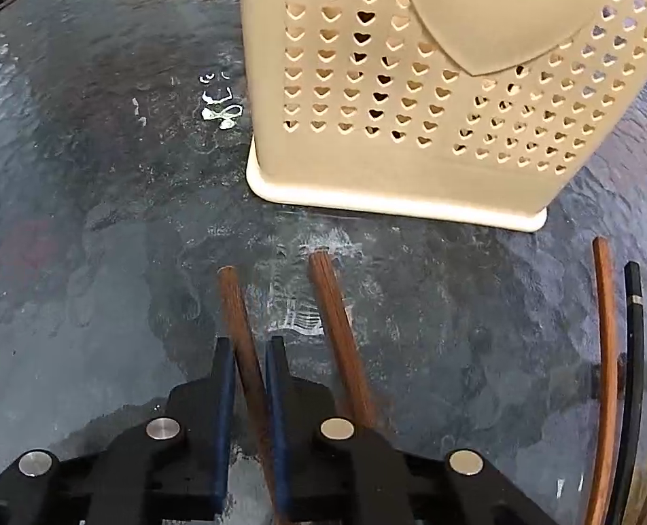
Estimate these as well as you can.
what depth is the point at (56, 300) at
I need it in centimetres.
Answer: 13.0 centimetres
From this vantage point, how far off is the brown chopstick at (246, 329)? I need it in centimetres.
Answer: 13.5 centimetres
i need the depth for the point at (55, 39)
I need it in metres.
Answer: 0.215 metres
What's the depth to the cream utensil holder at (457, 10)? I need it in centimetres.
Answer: 8.6 centimetres
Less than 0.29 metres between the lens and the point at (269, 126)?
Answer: Yep
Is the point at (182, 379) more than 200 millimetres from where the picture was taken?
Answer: Nope
